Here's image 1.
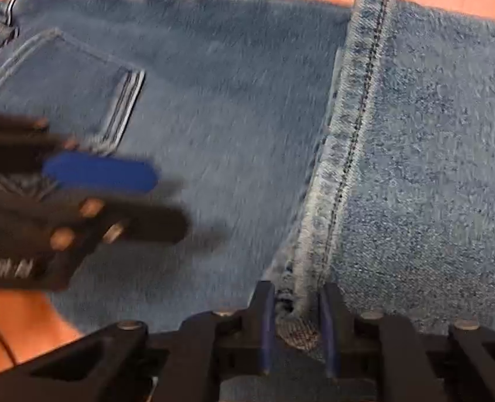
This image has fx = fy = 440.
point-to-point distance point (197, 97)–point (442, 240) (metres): 0.179
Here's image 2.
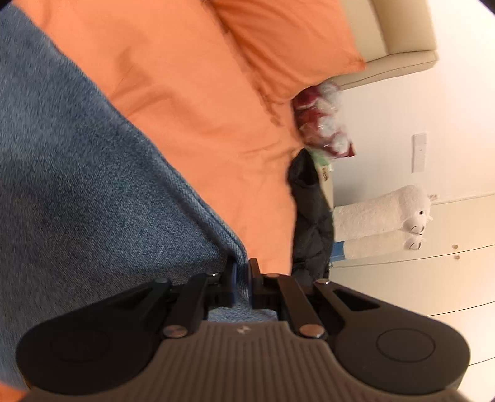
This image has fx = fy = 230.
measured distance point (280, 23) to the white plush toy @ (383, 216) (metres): 0.904
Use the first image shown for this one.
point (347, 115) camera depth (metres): 0.165
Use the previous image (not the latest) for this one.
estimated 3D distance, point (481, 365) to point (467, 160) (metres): 0.101
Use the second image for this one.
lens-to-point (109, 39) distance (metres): 0.171
